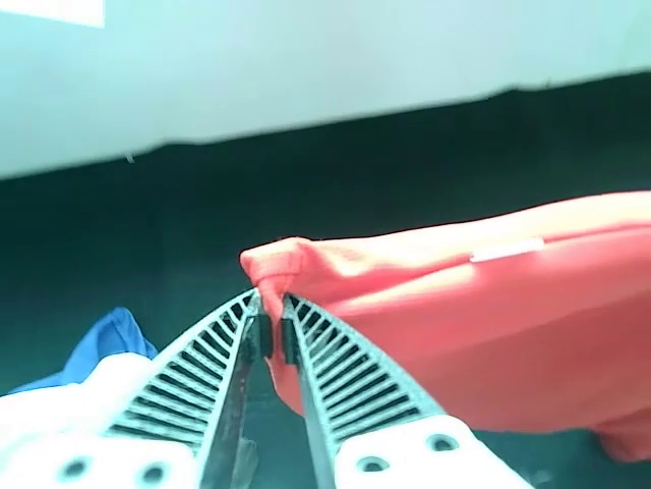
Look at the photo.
### what is distance of the spot at pixel (347, 337) to the camera
[A] 10.7 cm [B] 18.0 cm [C] 6.3 cm [D] 30.4 cm
A

### How much distance lies between the blue cloth at (107, 341) and the spot at pixel (457, 288), point to point?
[A] 41.8 cm [B] 87.1 cm
A

### Report the depth value at the blue cloth at (107, 341).
[A] 47.5 cm [B] 174.1 cm [C] 333.2 cm [D] 90.9 cm
A

### From the camera, how far is the spot at pixel (132, 434)?
[A] 20.3 cm [B] 12.7 cm [C] 8.0 cm
C

### What's the as-the-crow-flies distance from the spot at pixel (347, 337) to the spot at pixel (390, 126)?
[A] 60.0 cm [B] 39.2 cm
A

### Estimate how far from the lens the spot at pixel (347, 396) is.
[A] 6.4 cm [B] 17.5 cm [C] 8.9 cm [D] 12.5 cm
C

